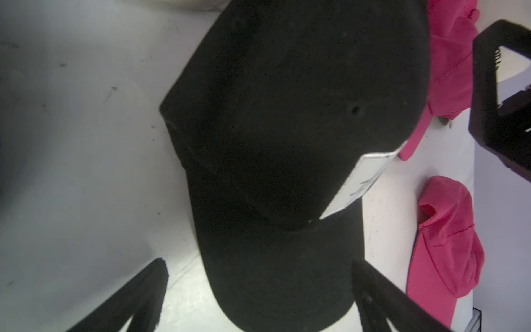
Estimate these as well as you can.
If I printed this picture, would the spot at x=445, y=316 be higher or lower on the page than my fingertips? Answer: lower
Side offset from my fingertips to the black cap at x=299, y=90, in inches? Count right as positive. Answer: 0.6
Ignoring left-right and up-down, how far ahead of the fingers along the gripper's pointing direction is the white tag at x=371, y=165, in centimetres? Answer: 1.7
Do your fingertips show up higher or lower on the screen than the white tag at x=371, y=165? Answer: lower
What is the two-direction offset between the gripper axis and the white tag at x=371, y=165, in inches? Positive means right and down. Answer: 2.1, -1.8
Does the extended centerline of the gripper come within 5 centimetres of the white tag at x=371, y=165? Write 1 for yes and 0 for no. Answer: 0
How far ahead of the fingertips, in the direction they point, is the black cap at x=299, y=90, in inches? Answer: 0.6
